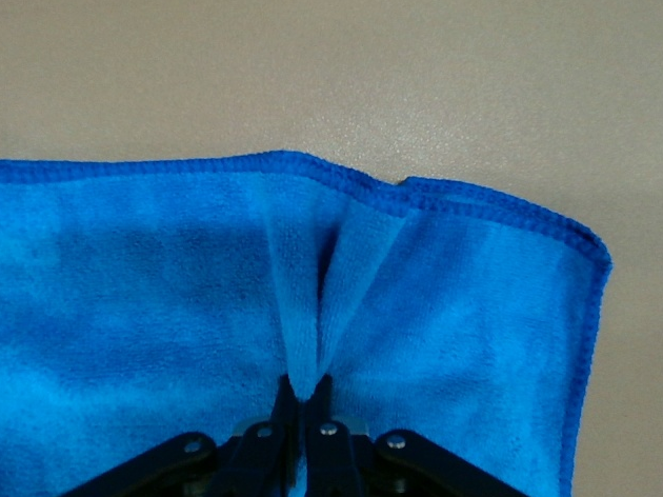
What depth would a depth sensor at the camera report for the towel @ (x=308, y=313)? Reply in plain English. Maybe 14.0cm.
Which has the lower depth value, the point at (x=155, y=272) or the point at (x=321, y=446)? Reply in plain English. The point at (x=321, y=446), I think.
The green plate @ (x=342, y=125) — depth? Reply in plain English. I can't answer that: there isn't a green plate in the photo.
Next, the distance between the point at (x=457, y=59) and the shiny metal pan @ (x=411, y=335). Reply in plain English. I can't spot any shiny metal pan.
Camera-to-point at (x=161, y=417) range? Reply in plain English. It's roughly 14.5cm from the lens.
